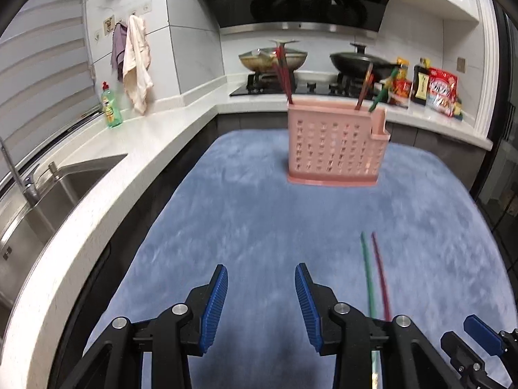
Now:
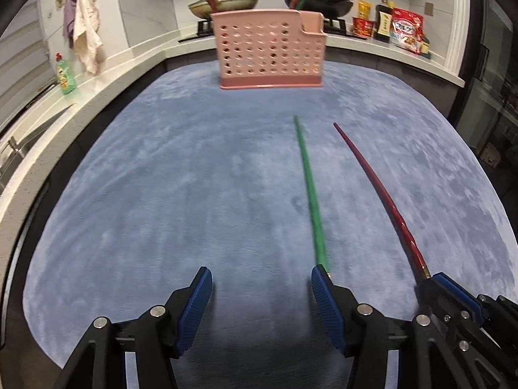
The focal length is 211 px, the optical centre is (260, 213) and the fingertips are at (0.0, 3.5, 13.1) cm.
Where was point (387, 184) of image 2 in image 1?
[422, 301]
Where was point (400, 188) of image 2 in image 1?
[431, 303]
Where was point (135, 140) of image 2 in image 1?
[211, 234]
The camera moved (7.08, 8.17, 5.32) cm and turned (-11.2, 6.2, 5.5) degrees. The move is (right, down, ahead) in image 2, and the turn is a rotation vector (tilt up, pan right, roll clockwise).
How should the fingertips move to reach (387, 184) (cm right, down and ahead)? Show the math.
Same point in image 1: (422, 301)
Lens distortion: too large to triangulate
Estimated depth ≈ 18.5 cm
Right of the camera ≈ 13.0 cm
Down from the camera ≈ -3.0 cm
From the fingertips = (right, down, depth) − fingertips = (13.0, -3.0, 18.5) − (0.0, 3.5, 13.1) = (13.0, -6.5, 5.4) cm
Between the fingers? no
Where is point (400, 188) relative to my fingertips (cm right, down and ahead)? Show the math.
Same point in image 1: (431, 303)
Lens distortion: too large to triangulate
Estimated depth ≈ 18.1 cm
Right of the camera ≈ 14.4 cm
Down from the camera ≈ -2.5 cm
From the fingertips = (right, down, depth) − fingertips = (14.4, -2.5, 18.1) − (0.0, 3.5, 13.1) = (14.4, -6.0, 5.0) cm
Between the fingers? no
